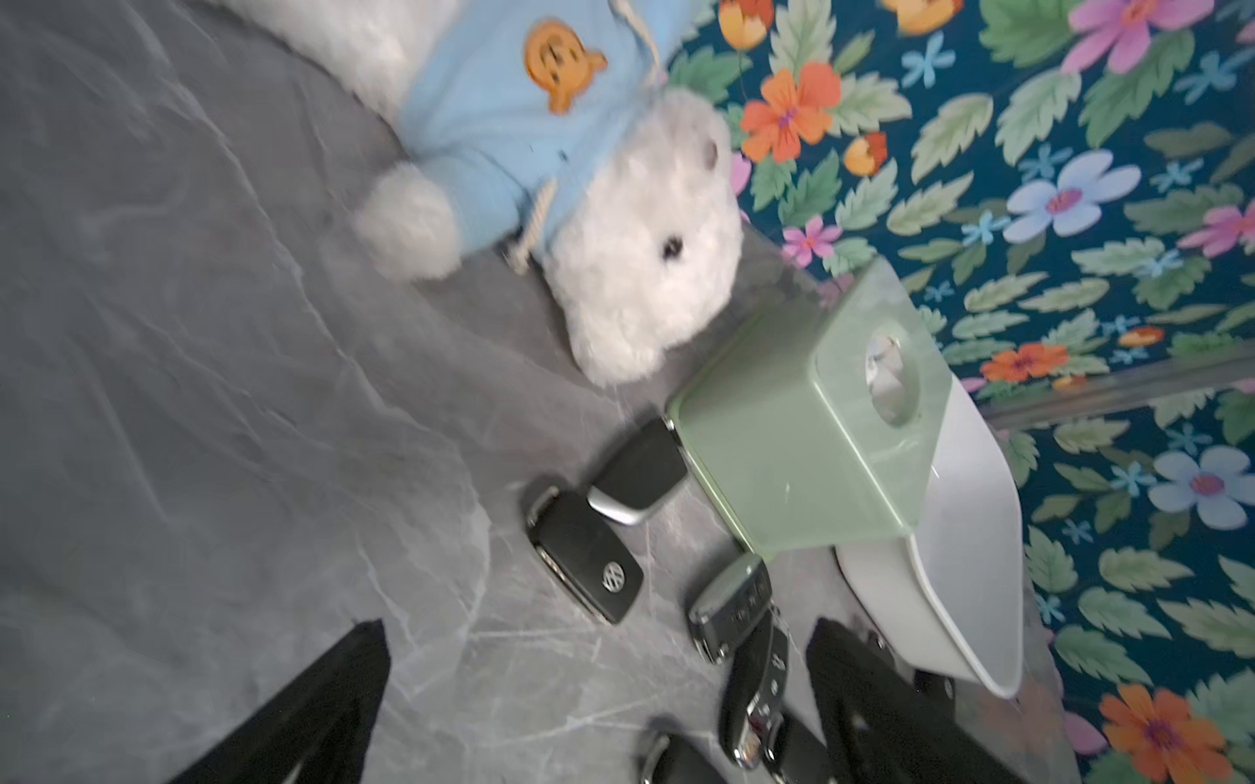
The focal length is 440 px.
Can you work out the 3D position of the black car key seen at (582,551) relative to the camera? Please use x right, y down, z forward and give the numbers in millimetres. (-12, 71, 212)
Where is the round silver badge located with respect to the camera? Answer as x, y, z in millimetres, with axes x right, y down, z forward. (3, 83, 215)
